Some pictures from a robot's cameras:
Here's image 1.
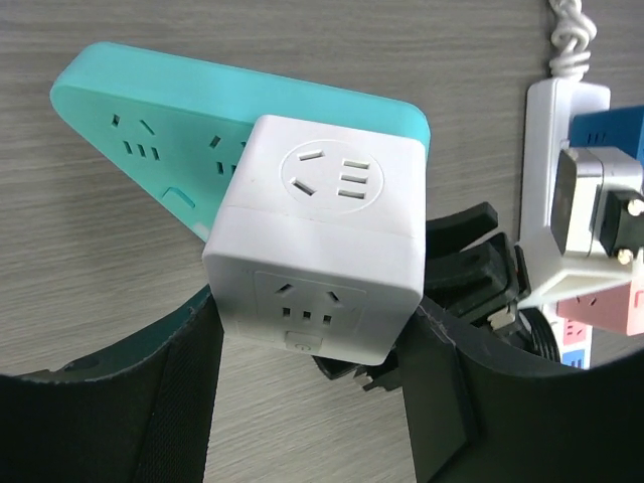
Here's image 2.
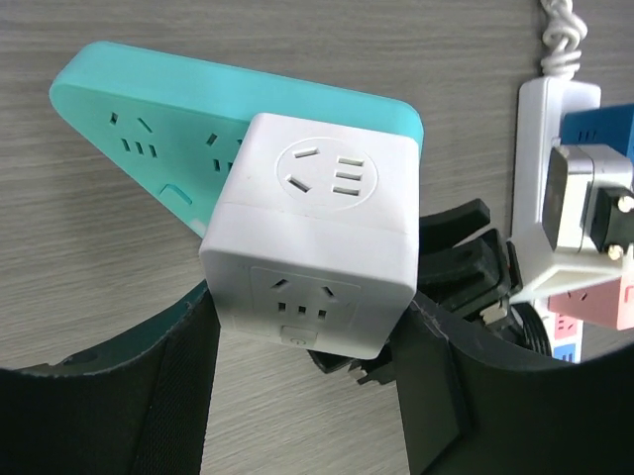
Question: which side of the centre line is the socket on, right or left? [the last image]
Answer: left

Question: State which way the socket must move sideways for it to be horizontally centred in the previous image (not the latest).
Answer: right

